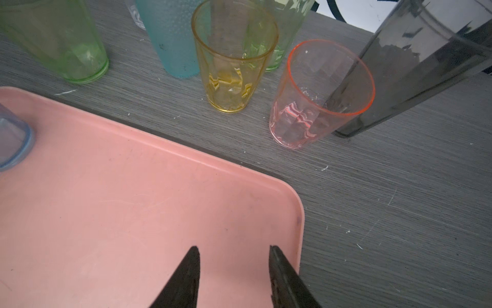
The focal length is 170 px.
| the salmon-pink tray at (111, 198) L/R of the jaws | Left |
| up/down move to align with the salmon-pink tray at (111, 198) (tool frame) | Down: 29 mm |
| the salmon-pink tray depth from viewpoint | 177 mm |
